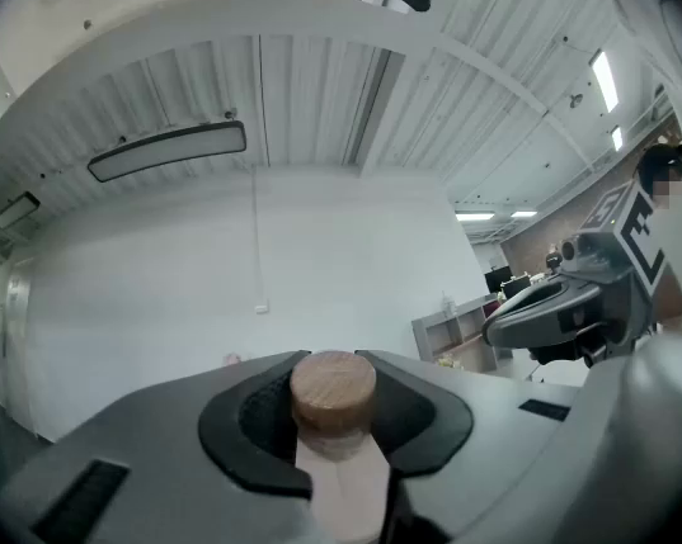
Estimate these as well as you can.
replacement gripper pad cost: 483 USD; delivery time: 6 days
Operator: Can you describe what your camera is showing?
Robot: A gripper's jaws are around a small round-topped object in a room with a ribbed ceiling and ceiling lights, with another gripper-like device bearing a black-and-white marker on the right.
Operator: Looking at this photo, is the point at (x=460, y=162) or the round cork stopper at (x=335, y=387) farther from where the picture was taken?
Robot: the point at (x=460, y=162)
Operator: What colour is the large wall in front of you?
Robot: The wall is white.
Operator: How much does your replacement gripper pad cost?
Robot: 483 USD
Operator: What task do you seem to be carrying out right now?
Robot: I seem to be holding a small object in my gripper, perhaps to move or place it.
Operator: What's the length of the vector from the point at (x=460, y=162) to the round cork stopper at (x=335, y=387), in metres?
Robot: 2.9 m
